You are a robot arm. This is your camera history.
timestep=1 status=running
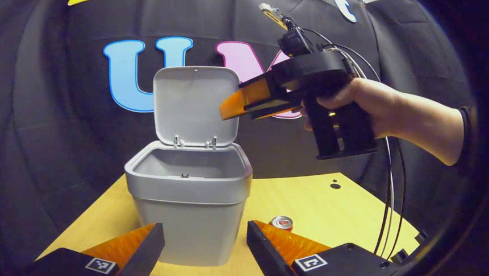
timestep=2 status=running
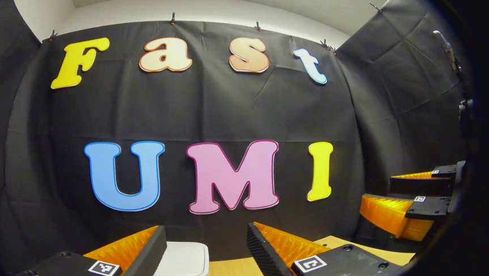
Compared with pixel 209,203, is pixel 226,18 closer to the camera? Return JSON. {"answer": false}
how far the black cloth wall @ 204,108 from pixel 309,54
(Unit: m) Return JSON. {"answer_m": 0.728}
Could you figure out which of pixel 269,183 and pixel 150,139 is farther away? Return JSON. {"answer": "pixel 269,183"}
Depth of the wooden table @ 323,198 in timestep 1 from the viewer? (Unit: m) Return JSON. {"answer_m": 0.690}
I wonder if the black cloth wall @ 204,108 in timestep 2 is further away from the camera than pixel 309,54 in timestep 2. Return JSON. {"answer": false}
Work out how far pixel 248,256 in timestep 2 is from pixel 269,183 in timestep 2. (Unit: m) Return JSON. {"answer_m": 0.403}
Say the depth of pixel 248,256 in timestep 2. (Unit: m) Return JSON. {"answer_m": 0.656}
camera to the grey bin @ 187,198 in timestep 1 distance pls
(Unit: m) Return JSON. {"answer_m": 0.243}
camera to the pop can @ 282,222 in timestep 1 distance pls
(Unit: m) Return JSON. {"answer_m": 0.454}
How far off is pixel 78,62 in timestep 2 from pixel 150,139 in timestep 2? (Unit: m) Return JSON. {"answer_m": 0.616}
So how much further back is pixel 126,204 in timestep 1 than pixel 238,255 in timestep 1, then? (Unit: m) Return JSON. {"answer_m": 0.109}
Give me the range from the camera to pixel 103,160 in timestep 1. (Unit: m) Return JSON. {"answer_m": 0.635}
